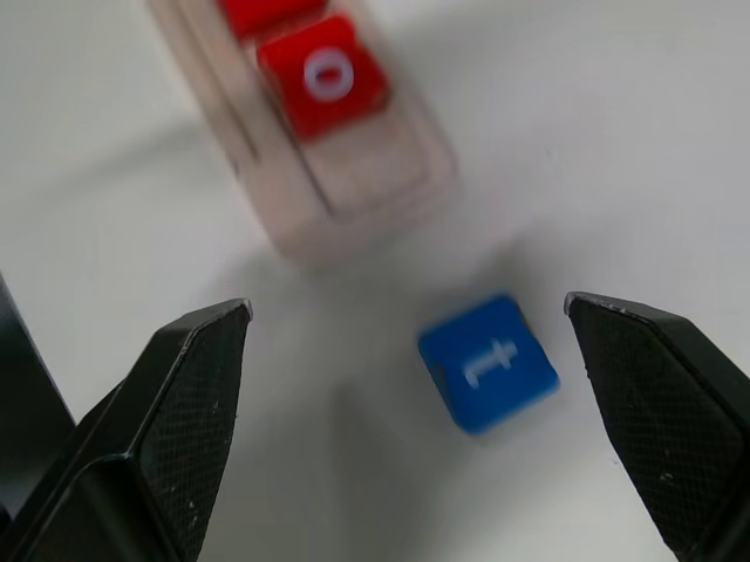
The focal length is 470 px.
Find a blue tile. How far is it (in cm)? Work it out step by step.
Location: (488, 365)
Edge pixels: (460, 314), (513, 413)
Size in pixels = √((513 − 460)² + (413 − 314)²) = 112 px
Real size ≈ 3.1 cm
Depth = focal length × real size / size in pixels = 470 × 3.1 / 112 = 13.0 cm
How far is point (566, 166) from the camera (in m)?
0.159
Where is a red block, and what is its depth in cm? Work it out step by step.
Location: (326, 79)
Edge pixels: (303, 30), (345, 122)
Size in pixels = √((345 − 303)² + (122 − 30)²) = 101 px
Real size ≈ 3.2 cm
Depth = focal length × real size / size in pixels = 470 × 3.2 / 101 = 14.9 cm
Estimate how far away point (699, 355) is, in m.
0.068
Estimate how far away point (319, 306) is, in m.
0.140
